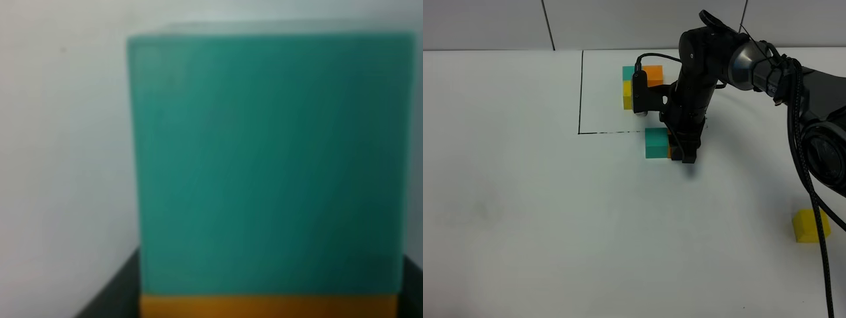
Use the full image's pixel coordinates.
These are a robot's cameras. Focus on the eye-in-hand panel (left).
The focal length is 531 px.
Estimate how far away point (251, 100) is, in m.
0.084
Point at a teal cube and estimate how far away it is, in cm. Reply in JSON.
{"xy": [272, 162], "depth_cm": 8.6}
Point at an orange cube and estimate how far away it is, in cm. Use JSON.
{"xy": [268, 316], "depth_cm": 9.4}
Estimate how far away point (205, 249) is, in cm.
9.0
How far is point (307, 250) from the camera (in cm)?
9.0
